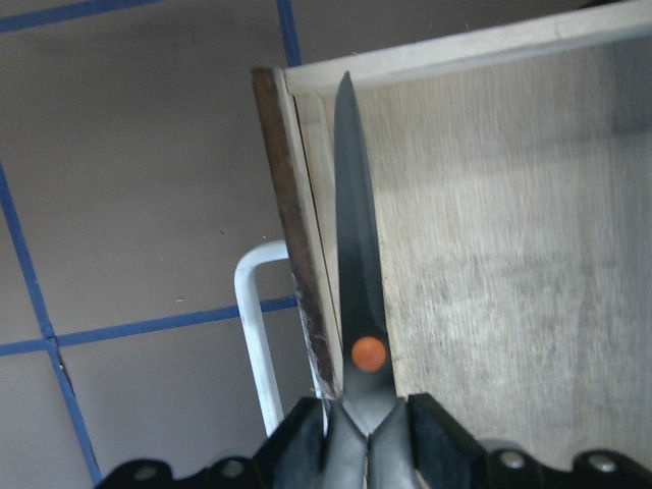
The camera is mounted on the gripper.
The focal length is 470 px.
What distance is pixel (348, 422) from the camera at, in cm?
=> 13.0 centimeters
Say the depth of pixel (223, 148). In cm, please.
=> 35.7 centimeters
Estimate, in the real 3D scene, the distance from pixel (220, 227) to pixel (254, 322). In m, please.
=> 0.155 meters
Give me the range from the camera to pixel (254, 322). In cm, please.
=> 23.0 centimeters
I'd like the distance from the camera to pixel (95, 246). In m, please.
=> 0.370 meters
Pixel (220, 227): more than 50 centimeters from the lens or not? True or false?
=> false
